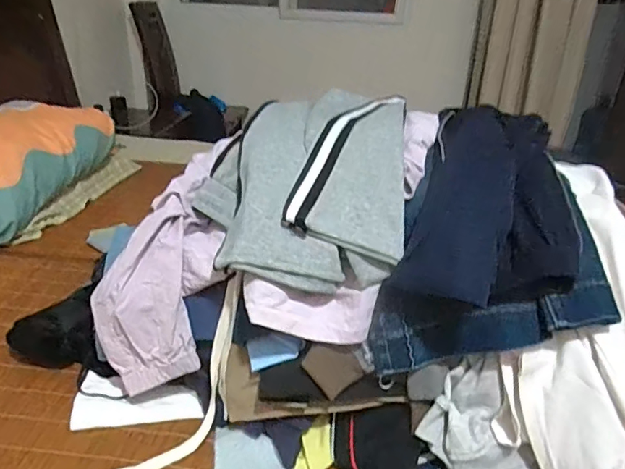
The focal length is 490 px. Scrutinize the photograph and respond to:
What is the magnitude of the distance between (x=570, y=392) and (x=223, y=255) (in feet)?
1.502

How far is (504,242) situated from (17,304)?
872 millimetres

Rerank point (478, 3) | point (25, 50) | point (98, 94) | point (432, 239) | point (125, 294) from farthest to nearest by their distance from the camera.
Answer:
point (478, 3)
point (98, 94)
point (25, 50)
point (125, 294)
point (432, 239)

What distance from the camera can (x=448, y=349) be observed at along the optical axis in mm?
605

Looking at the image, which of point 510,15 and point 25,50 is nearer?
point 25,50

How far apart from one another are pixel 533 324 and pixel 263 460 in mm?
385

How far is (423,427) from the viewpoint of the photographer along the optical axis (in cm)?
62.9

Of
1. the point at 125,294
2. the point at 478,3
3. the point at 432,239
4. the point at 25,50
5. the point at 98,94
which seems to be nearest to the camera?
the point at 432,239

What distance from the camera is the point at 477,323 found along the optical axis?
59.8 centimetres

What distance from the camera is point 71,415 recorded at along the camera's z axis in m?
0.694

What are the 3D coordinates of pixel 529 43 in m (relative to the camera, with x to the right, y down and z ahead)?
(1.082, -0.952, 2.431)

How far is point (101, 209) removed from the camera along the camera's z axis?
1380 millimetres

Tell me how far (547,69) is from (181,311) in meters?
2.427

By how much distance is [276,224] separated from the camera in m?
0.590

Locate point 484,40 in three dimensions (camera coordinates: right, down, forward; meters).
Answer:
(0.890, -1.006, 2.523)

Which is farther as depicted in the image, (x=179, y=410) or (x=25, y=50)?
(x=25, y=50)

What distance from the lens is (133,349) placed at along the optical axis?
2.255 feet

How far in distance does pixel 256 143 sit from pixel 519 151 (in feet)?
1.192

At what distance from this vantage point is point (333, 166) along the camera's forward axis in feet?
1.997

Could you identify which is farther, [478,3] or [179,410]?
[478,3]

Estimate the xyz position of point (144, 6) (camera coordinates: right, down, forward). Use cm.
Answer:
(-84.5, -114.6, 244.6)

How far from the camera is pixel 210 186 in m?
0.707

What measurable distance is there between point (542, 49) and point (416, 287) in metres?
2.324
